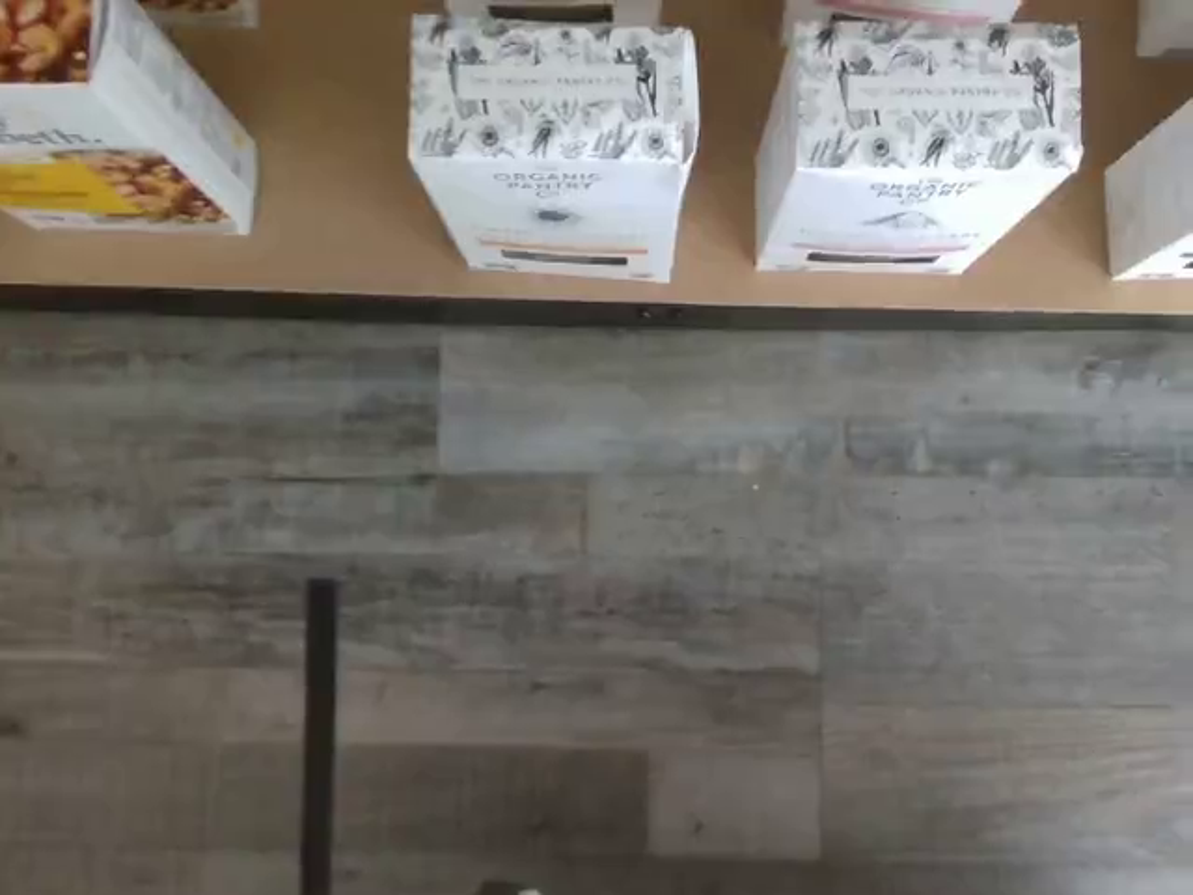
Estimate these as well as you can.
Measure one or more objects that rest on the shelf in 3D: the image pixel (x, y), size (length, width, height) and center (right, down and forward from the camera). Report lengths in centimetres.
1. white patterned box: [890, 146]; [12.3, 6.9, 18.4]; [14.5, -13.7, 57.0] cm
2. white patterned box: [539, 148]; [12.2, 6.5, 19.2]; [-1.6, -13.7, 57.2] cm

